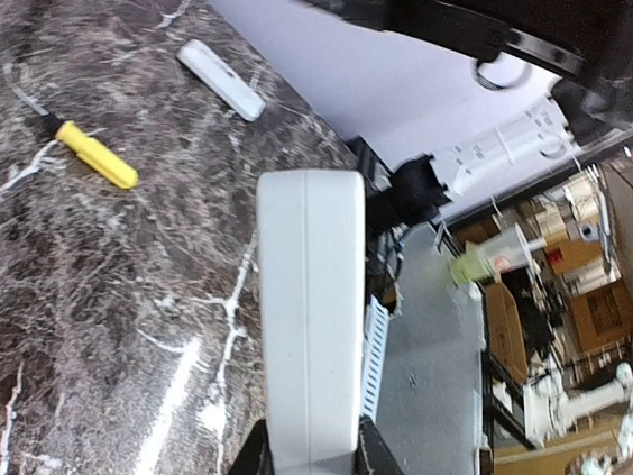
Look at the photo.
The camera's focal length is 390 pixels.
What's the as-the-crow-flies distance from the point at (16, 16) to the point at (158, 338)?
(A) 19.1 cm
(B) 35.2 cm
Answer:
B
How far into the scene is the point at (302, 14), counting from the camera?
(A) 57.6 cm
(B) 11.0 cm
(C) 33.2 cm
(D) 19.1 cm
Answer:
A
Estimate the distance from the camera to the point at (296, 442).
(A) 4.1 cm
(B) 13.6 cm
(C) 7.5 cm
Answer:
C
